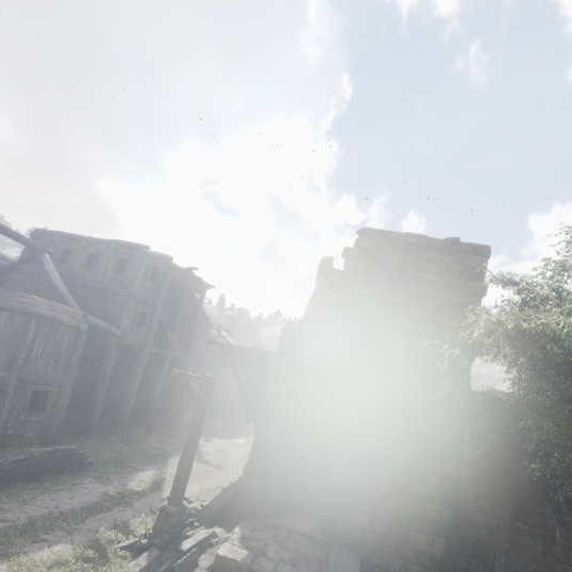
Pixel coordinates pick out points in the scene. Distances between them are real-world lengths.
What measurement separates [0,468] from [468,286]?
613 inches

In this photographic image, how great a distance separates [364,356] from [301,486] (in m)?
6.83

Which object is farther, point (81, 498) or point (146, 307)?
point (146, 307)

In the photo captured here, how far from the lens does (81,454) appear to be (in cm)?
1351

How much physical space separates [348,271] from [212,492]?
423 inches

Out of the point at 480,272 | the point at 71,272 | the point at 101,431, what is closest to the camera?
the point at 480,272

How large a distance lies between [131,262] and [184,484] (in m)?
14.4

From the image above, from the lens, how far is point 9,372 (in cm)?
1397

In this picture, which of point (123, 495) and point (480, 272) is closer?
point (480, 272)

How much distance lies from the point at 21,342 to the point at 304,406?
11.9m

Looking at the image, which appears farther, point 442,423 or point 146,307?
point 146,307

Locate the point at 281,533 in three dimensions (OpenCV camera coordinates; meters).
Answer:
(-0.11, 7.11, 9.36)

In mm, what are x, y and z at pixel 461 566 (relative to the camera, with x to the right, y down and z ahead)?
(5270, 8384, 9337)

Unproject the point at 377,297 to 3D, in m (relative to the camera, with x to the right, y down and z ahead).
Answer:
(3.02, 0.39, 10.88)

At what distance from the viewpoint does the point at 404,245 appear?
438 inches

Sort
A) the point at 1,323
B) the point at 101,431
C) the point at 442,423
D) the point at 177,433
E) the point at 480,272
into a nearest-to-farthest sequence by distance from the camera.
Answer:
the point at 442,423 → the point at 480,272 → the point at 1,323 → the point at 101,431 → the point at 177,433

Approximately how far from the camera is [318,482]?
1427 centimetres

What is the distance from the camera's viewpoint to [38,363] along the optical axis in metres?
15.0

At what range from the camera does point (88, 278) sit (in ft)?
69.3

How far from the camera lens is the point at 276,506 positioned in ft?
33.0

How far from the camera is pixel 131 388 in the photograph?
20.4m

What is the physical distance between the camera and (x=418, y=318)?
10419mm

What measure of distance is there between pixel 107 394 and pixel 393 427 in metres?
18.8
